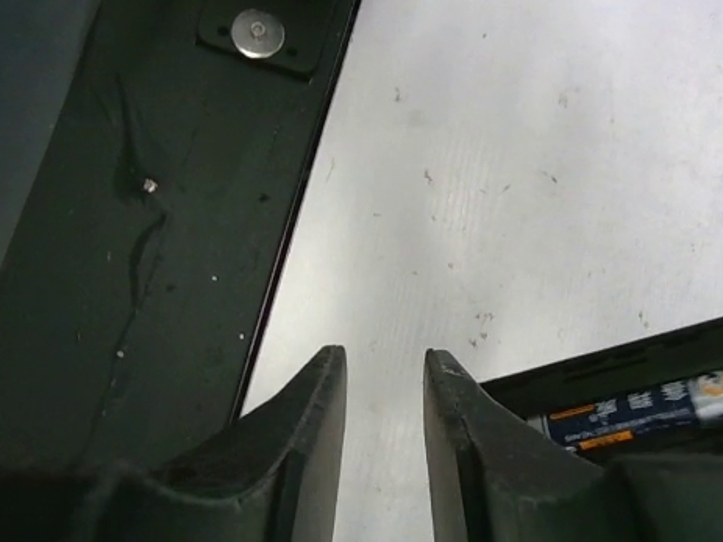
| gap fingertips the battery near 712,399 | 7 centimeters |
